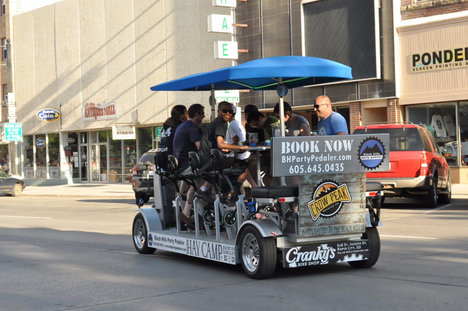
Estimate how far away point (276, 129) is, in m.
13.82
